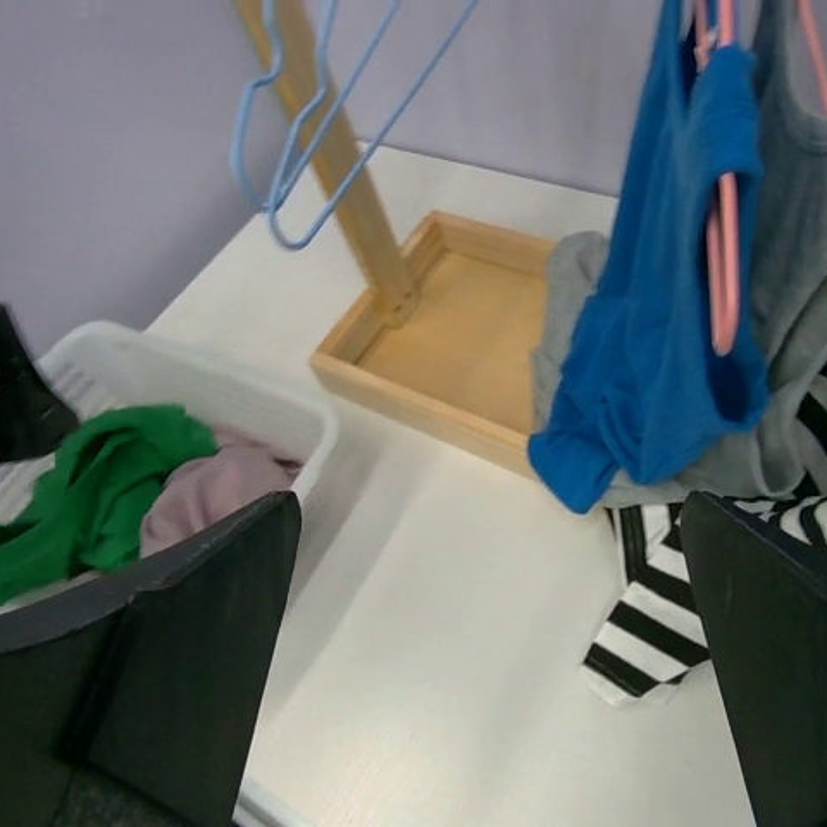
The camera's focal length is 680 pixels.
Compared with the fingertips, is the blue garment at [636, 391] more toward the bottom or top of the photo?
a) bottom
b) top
b) top
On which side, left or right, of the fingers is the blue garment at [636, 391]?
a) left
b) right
b) right
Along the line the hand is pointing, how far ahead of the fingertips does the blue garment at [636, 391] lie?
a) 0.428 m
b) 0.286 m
b) 0.286 m
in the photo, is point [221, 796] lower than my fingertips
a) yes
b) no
a) yes
